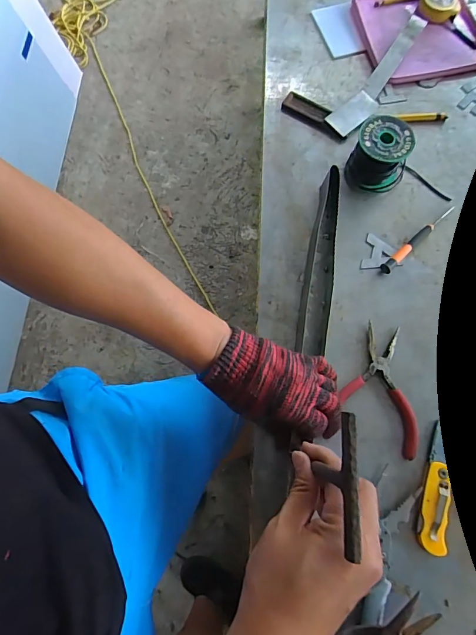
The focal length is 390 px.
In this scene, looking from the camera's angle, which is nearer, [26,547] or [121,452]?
[26,547]

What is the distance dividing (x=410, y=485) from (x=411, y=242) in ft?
0.988

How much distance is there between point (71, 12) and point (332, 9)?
1589 millimetres

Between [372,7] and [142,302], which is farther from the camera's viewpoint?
[372,7]

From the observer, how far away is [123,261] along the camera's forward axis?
33.0 cm

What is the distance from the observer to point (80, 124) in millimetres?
1499

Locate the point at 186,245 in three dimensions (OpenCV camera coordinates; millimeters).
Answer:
(-181, -253, 1366)

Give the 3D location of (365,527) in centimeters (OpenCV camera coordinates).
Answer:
(8.7, 14.4, 26.6)

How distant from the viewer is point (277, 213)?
53.5cm

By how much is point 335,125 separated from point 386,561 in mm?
562

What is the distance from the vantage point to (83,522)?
360 millimetres

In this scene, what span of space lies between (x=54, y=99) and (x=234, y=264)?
2.932 feet

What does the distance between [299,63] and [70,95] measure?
1.257 meters

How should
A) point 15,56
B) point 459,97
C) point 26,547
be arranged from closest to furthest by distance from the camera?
point 26,547
point 459,97
point 15,56

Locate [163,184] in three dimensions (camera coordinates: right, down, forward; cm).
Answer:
(-27.6, -48.8, 143.2)

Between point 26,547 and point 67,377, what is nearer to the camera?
point 26,547

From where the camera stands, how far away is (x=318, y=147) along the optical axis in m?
0.572

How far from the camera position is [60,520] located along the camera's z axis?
334 millimetres

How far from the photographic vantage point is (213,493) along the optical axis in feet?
3.676

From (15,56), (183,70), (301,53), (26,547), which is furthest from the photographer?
(183,70)

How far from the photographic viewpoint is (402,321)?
0.486 m

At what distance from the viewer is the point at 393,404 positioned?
45.4cm

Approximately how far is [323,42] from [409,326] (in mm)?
501
